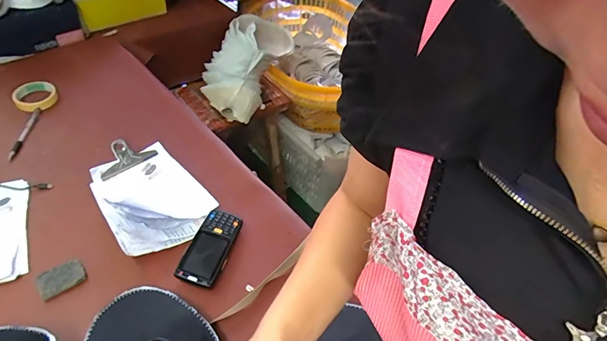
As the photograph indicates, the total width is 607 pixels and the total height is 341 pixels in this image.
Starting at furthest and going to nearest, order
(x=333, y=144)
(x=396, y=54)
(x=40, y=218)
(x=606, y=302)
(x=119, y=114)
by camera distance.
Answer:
(x=333, y=144), (x=119, y=114), (x=40, y=218), (x=396, y=54), (x=606, y=302)

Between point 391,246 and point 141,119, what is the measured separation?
1078 millimetres

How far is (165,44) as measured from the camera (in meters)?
1.134

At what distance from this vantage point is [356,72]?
26.2 centimetres

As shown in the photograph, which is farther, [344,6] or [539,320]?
[344,6]

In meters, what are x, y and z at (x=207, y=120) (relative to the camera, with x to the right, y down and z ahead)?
(-0.290, -0.150, 1.125)

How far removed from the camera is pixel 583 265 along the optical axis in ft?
0.631

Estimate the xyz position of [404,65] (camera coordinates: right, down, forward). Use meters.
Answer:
(0.063, -0.066, 0.246)

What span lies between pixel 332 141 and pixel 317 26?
1.478 feet

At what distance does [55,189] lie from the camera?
685 millimetres

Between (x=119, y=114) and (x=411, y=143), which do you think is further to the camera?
(x=119, y=114)

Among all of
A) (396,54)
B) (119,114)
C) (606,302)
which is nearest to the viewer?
(606,302)

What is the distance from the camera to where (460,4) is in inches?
8.72

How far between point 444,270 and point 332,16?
56.11 inches

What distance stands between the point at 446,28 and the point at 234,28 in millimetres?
1044

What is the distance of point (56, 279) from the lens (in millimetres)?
564

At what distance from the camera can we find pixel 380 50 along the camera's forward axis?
0.839 ft

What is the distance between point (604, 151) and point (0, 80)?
111.5 cm

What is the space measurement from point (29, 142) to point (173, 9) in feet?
1.957

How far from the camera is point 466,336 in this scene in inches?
10.17

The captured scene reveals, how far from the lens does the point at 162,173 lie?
0.738m

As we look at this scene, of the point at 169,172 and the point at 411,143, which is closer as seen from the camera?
the point at 411,143

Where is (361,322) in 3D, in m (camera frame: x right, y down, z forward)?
(0.083, 0.218, 0.545)
